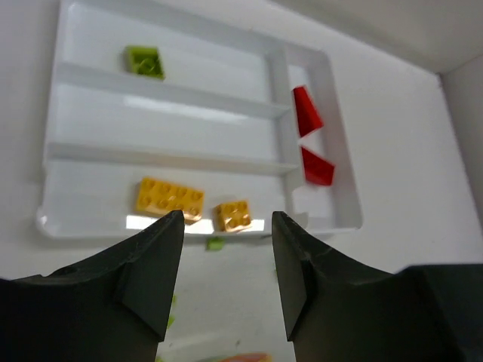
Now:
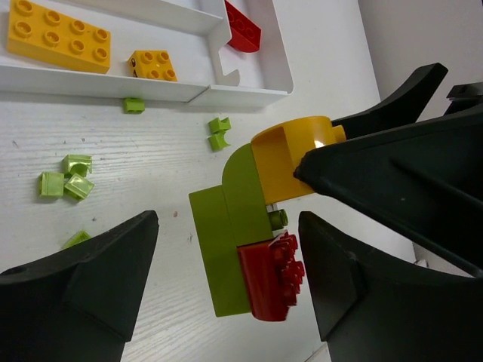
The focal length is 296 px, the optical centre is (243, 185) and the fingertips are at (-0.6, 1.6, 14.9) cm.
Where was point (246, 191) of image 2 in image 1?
out of view
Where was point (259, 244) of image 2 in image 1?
out of view
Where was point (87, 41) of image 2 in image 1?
[187, 202]
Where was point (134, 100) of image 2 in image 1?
[216, 241]
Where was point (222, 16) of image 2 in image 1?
[297, 165]
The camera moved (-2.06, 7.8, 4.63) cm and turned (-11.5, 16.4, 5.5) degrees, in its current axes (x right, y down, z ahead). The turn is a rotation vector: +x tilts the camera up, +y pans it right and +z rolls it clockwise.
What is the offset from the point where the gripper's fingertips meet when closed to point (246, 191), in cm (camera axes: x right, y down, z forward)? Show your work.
In image 1: out of view, so can't triangulate
Depth by eye ≈ 13.8 cm
Right of the camera = (x − centre x) × depth / focal length = (246 − 243) × 13.8 / 296 = 0.1 cm
Down from the camera = (y − centre y) × depth / focal length = (191 − 185) × 13.8 / 296 = 0.3 cm
Offset = (right, down, depth) − fingertips = (0.1, 0.3, 13.8) − (-0.6, 1.6, 14.9) = (0.7, -1.3, -1.1) cm
Would the fingertips close on that exact spot? maybe
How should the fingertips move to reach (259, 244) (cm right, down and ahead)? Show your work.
In image 1: out of view, so can't triangulate
Depth by eye ≈ 13.4 cm
Right of the camera = (x − centre x) × depth / focal length = (259 − 243) × 13.4 / 296 = 0.7 cm
Down from the camera = (y − centre y) × depth / focal length = (244 − 185) × 13.4 / 296 = 2.7 cm
Offset = (right, down, depth) − fingertips = (0.7, 2.7, 13.4) − (-0.6, 1.6, 14.9) = (1.3, 1.1, -1.5) cm
Would the fingertips close on that exact spot? yes
